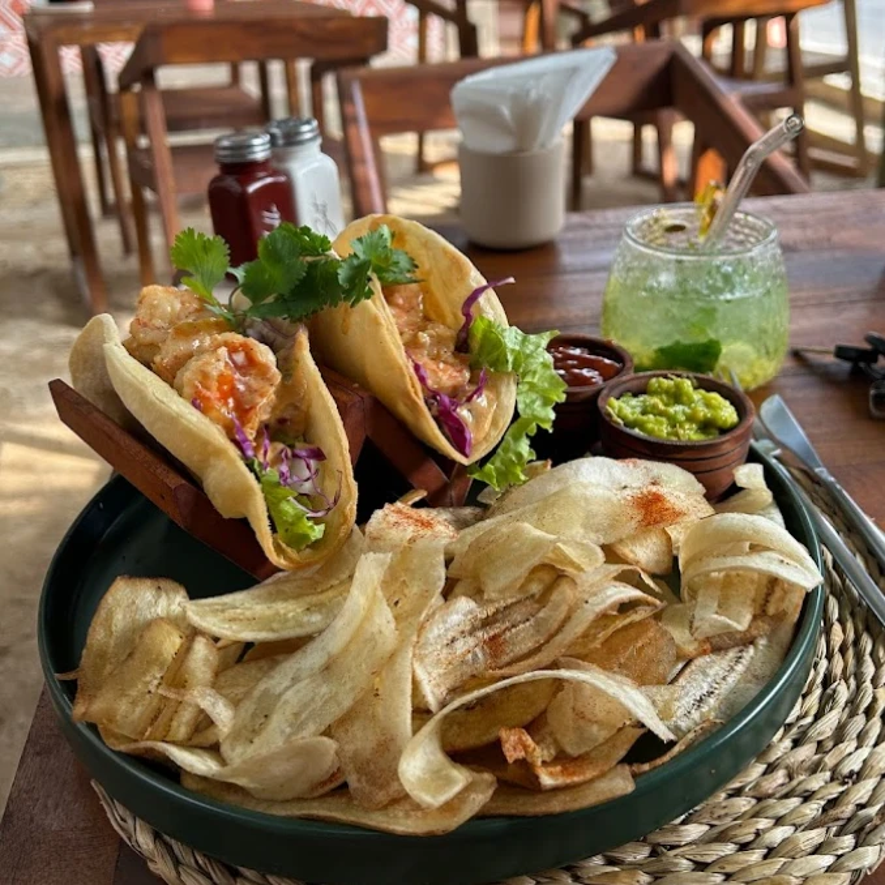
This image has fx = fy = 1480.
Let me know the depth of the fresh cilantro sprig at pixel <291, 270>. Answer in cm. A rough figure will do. About 61 cm
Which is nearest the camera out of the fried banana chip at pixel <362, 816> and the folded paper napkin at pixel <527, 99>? The fried banana chip
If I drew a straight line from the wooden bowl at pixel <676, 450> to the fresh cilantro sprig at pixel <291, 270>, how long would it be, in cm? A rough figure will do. About 18 cm
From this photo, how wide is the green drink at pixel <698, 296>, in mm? About 95 mm
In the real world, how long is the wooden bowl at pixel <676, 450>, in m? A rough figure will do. About 0.07 m
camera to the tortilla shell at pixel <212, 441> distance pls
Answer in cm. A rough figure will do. About 56 cm
